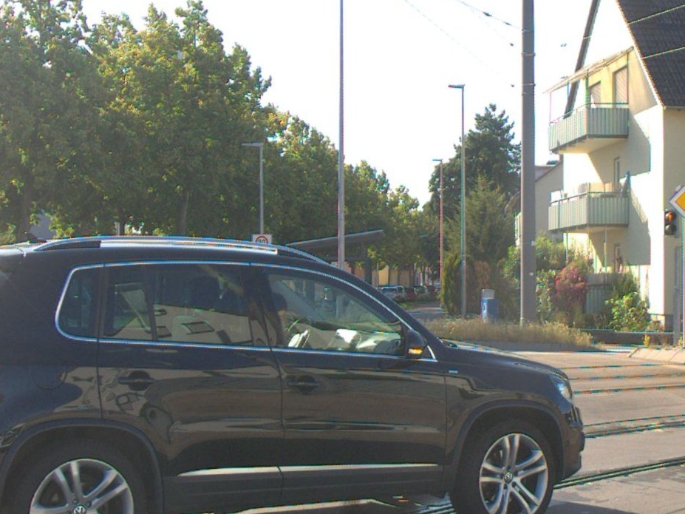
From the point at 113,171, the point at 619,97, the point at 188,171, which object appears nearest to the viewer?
the point at 619,97

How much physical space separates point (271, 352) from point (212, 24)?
47209 millimetres

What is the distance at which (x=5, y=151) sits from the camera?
141ft

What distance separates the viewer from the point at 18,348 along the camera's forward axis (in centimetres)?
591

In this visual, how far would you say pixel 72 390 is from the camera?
5.97 m

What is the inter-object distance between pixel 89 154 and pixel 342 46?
58.4 ft

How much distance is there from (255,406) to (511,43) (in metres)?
24.1

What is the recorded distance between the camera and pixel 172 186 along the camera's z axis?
170 ft

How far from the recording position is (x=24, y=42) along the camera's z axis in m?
43.6

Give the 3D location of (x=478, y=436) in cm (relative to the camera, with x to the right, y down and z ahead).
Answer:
(79, 100, 690)

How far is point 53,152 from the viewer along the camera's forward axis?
42461mm

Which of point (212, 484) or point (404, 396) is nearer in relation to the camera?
point (212, 484)

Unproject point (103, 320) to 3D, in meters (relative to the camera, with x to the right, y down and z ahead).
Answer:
(-1.22, 0.31, 6.14)

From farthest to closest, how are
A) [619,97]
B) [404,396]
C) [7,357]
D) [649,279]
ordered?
[619,97] > [649,279] > [404,396] > [7,357]

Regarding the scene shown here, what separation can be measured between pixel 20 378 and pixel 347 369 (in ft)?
5.79

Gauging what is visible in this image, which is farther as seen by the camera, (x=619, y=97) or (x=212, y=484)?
(x=619, y=97)

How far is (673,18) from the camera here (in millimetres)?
38683

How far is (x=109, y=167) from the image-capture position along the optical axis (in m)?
47.8

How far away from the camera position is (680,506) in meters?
7.99

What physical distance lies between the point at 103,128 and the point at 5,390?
139 feet

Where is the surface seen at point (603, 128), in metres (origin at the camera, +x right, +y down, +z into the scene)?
(8.42, -3.96, 38.36)

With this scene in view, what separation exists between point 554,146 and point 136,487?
37.6 metres

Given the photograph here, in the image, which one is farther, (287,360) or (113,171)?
(113,171)
